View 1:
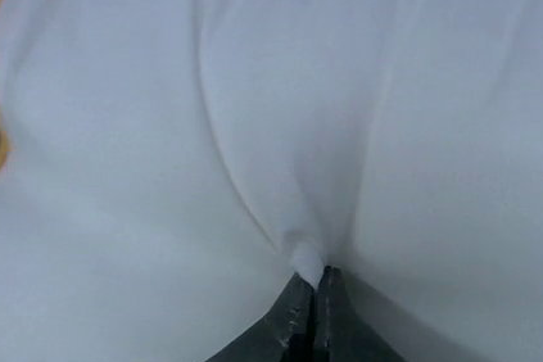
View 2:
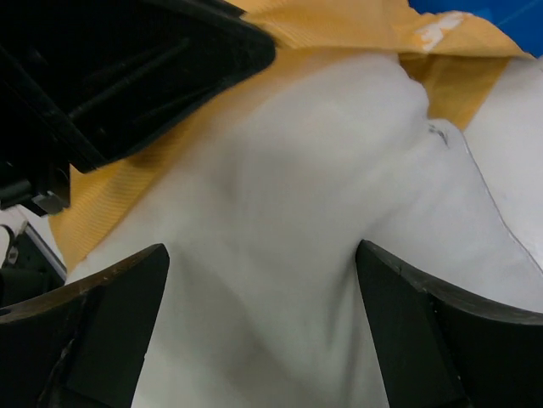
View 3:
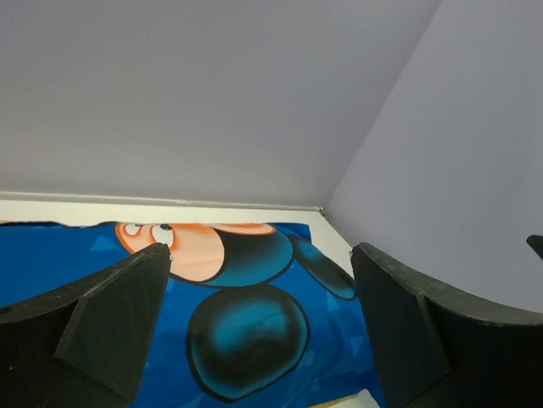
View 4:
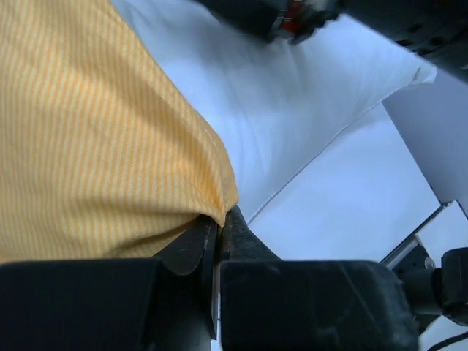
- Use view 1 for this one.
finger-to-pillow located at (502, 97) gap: 2.9 inches
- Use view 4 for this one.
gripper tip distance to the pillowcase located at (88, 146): 2.9 inches
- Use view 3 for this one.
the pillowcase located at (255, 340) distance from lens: 15.9 inches
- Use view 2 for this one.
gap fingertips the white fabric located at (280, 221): 0.6 inches
